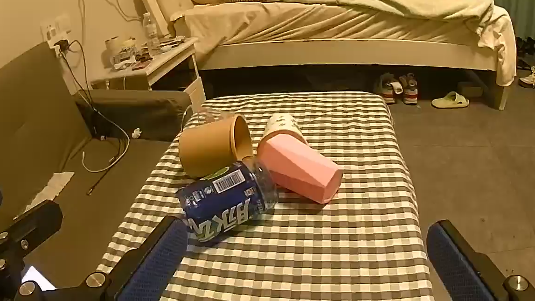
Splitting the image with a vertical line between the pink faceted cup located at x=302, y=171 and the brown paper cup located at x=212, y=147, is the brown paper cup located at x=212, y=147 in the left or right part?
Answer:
Left
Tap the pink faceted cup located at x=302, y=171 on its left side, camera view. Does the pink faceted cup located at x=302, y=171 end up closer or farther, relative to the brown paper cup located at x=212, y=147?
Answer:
Farther
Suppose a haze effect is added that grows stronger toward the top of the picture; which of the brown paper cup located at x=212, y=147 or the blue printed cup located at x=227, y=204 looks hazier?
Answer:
The brown paper cup
